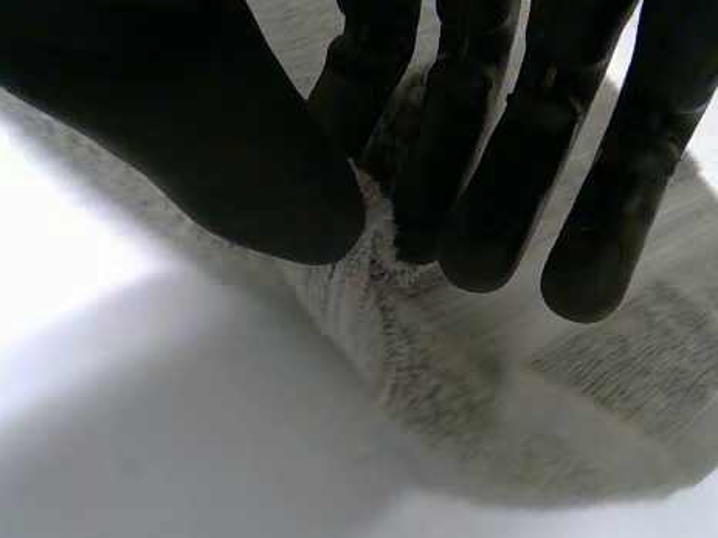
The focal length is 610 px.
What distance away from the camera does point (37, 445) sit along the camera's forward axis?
137mm

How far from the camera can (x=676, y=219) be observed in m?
0.28

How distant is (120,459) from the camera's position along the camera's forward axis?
140mm

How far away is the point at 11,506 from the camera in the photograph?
0.422ft

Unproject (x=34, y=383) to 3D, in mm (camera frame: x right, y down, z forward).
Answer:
(-75, 27, 144)

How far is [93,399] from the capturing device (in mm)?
146

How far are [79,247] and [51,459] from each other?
0.183ft

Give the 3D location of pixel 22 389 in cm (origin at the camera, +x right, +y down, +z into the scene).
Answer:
(-7.7, 2.8, 14.2)

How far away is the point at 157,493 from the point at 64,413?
0.03 m

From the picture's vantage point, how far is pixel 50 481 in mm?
133

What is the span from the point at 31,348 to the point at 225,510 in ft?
0.20

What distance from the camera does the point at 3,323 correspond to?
0.487 feet

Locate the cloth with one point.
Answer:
[410,326]

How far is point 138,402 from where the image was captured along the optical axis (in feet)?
0.49
